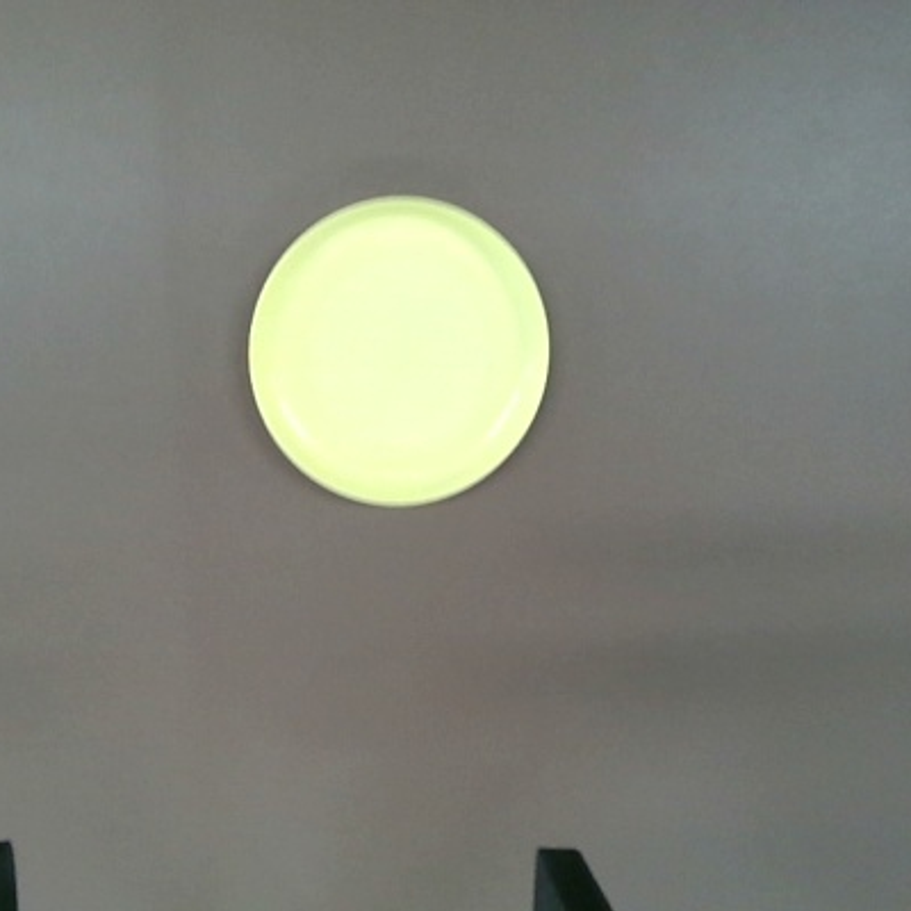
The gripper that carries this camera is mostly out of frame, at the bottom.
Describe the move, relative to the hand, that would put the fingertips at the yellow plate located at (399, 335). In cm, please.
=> 5.0 cm right, then 14.7 cm up, then 40.2 cm forward
